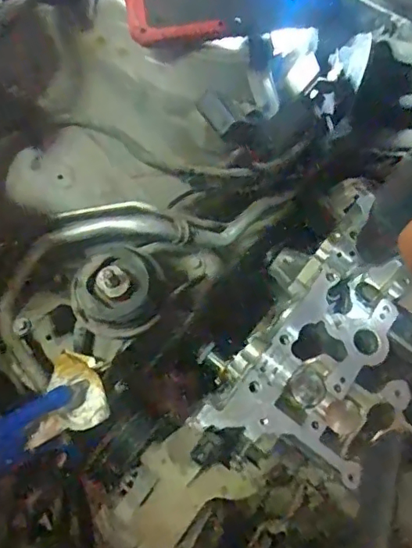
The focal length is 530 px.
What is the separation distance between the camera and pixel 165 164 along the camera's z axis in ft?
1.960

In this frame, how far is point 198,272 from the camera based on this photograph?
2.218 ft

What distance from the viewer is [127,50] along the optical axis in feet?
1.585

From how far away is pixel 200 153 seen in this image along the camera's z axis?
1.890 ft

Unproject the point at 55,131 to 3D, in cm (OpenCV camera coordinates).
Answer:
(-16.2, -15.4, 57.3)

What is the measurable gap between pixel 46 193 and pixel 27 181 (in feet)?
0.081

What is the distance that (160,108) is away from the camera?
0.539 m

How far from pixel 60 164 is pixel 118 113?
3.54 inches

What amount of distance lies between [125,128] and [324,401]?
1.140 ft

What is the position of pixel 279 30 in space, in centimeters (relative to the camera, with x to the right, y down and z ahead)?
(6.5, -21.5, 45.6)

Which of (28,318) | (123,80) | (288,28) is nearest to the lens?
(288,28)

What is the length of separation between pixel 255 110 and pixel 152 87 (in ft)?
0.401

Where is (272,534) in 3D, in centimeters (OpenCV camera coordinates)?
(7.6, 29.8, 61.7)

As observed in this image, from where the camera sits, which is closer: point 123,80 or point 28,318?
point 123,80

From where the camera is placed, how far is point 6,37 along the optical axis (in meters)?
0.474

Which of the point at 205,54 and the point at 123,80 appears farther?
the point at 123,80

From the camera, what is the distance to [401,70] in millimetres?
648

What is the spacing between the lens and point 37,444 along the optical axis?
1.819ft

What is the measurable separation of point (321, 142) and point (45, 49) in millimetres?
323

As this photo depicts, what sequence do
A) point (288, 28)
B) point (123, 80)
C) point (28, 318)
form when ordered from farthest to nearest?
point (28, 318) > point (123, 80) > point (288, 28)

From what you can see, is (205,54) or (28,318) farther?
(28,318)

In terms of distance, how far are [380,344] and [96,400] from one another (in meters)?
0.320

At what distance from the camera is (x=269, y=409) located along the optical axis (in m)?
0.463
